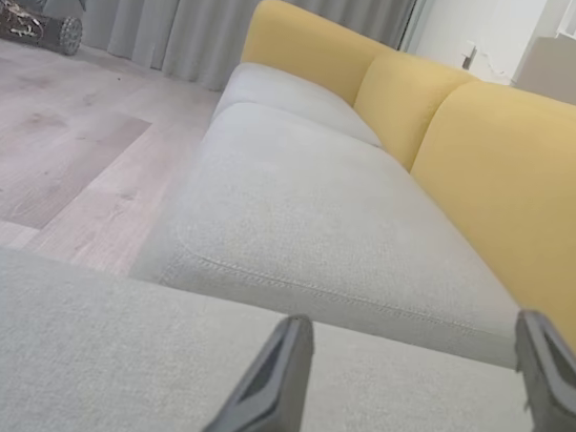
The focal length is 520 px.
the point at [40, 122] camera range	198.0cm.
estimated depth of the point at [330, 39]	284.2cm.
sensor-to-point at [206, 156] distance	100.5cm.
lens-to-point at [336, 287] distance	64.0cm.
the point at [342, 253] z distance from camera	69.2cm.
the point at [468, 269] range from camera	79.9cm.
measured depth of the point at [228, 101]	182.8cm.
